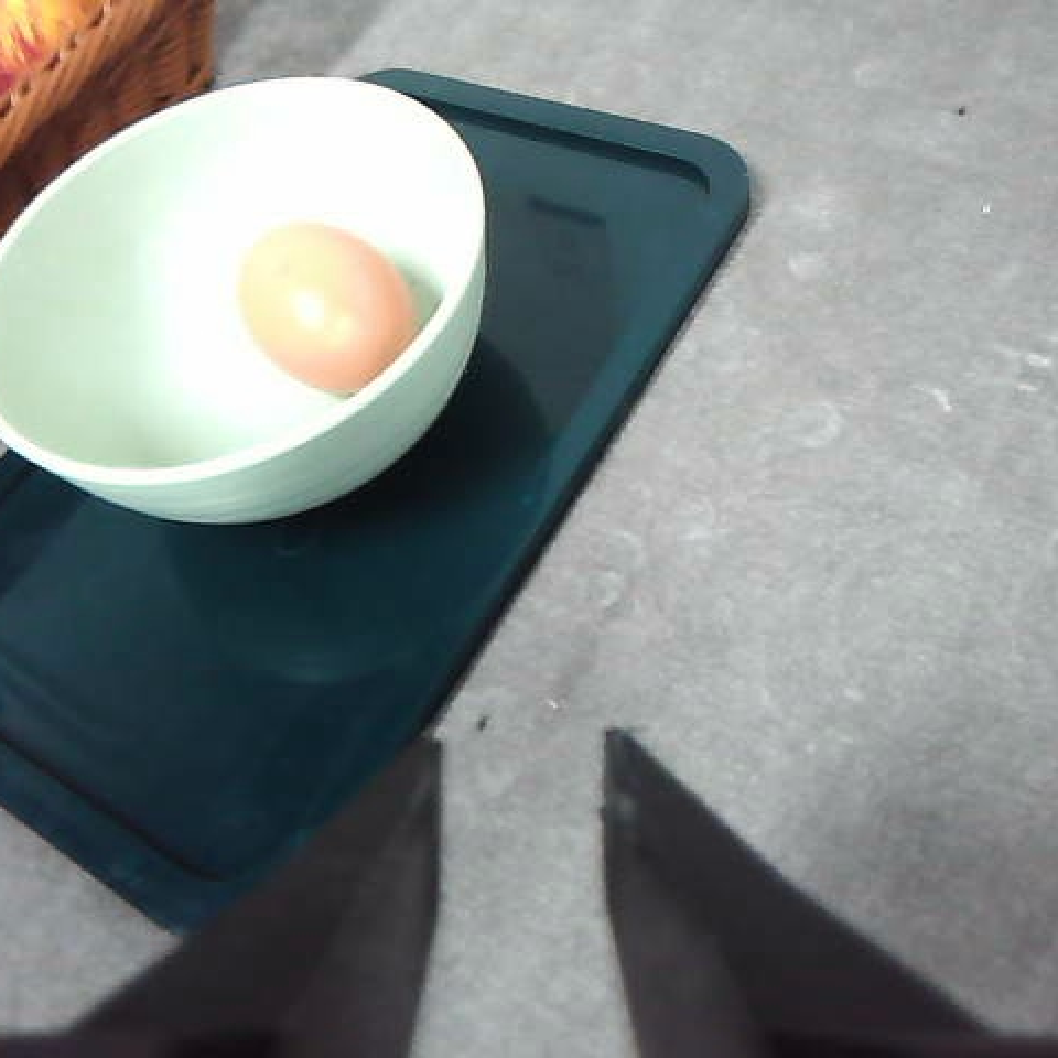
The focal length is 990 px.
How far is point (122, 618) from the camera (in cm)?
26.9
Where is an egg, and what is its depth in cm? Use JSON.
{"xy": [327, 303], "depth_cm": 25.1}
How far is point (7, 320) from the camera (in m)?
0.25
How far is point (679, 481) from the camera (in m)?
0.26
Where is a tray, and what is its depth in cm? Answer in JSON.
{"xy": [170, 693], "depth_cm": 25.4}
